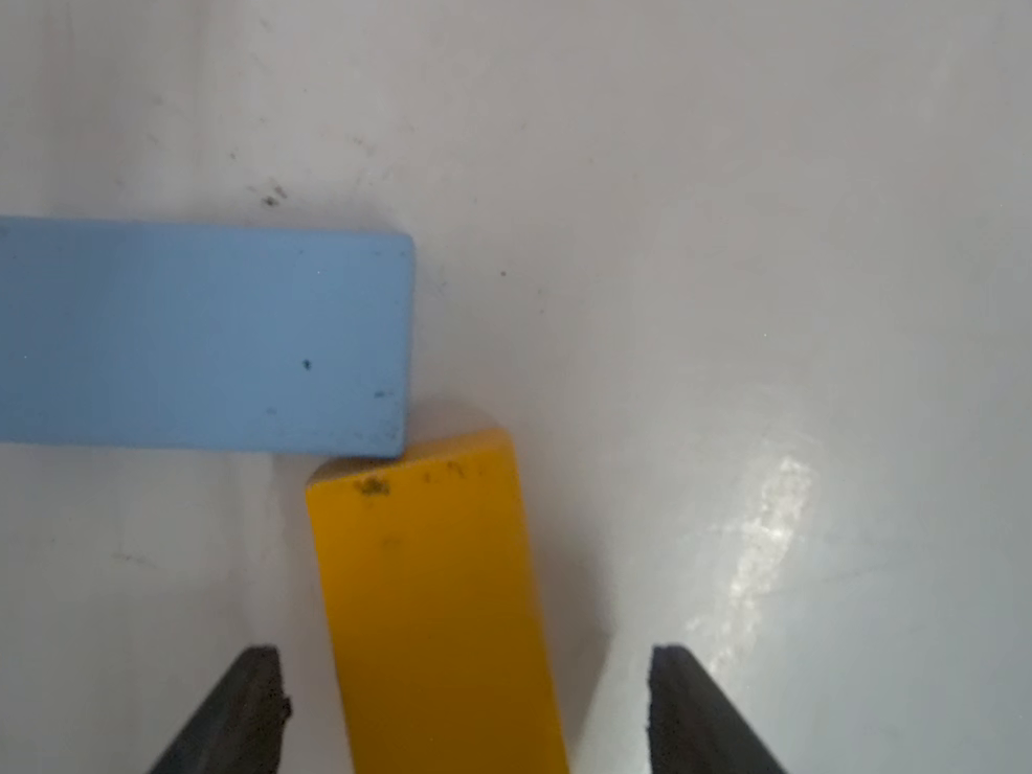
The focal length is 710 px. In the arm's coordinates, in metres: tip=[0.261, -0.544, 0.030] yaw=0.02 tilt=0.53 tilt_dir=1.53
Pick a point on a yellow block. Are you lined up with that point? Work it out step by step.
Yellow block: pixel (425, 559)
Spot straight below the gripper: (469, 690)
Gap right in the picture ~ -0.007 m
Gap up in the picture ~ 0.016 m
Picture right, in the arm's axes = (cos(yaw), sin(yaw)) = (cos(0.02), sin(0.02)) = (1.000, 0.020)
Picture up, in the arm's axes = (-sin(yaw), cos(yaw)) = (-0.020, 1.000)
Move = gap right * picture right + gap up * picture up = -0.007 * (1.000, 0.020) + 0.016 * (-0.020, 1.000) = (-0.007, 0.016) m
New position = tip + move = (0.261, -0.544) + (-0.007, 0.016) = (0.254, -0.528) m
Distance to move = sqrt((-0.007)**2 + 0.016**2) = 0.017 m
Lined up (within 0.02 m)? 0.017 < 0.02, so yes
